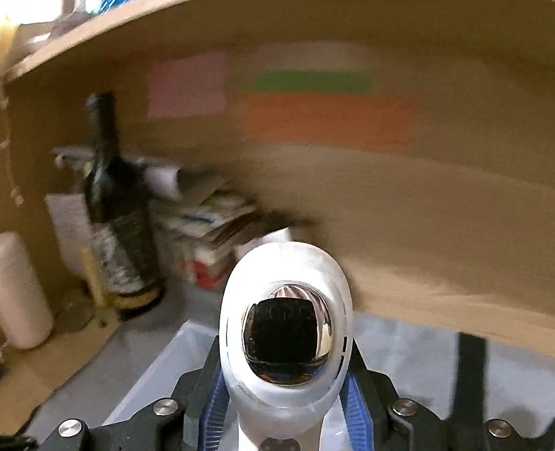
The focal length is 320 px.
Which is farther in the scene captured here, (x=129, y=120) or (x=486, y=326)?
(x=129, y=120)

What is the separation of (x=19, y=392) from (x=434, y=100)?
0.58m

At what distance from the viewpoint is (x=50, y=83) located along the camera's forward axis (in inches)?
13.87

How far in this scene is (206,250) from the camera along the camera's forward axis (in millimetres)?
373

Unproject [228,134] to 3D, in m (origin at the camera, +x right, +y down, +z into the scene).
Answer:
(-0.066, -0.125, 0.427)

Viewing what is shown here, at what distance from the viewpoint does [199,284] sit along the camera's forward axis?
39.4 cm

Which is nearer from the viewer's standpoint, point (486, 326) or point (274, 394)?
point (274, 394)

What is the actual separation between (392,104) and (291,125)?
0.12 meters

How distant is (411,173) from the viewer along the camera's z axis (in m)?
0.34

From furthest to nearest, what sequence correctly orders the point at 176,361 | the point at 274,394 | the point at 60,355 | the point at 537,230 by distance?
1. the point at 60,355
2. the point at 537,230
3. the point at 176,361
4. the point at 274,394

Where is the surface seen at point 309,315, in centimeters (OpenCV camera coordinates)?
(0.9, 2.5, 8.6)

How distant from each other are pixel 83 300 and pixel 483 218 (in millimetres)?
566

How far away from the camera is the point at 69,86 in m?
0.39

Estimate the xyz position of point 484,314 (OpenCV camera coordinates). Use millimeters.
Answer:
(272, 108, 349)

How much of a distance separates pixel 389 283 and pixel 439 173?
0.519ft

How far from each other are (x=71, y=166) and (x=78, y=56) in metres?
0.17

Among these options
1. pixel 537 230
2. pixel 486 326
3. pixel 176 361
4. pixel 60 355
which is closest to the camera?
pixel 176 361

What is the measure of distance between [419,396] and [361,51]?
1.205ft

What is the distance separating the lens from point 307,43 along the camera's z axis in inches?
13.10

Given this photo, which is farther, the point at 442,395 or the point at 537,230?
the point at 537,230

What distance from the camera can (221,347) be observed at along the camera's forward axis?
3.70 inches

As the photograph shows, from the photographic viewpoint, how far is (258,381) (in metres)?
0.08

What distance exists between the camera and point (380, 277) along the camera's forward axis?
0.40 m
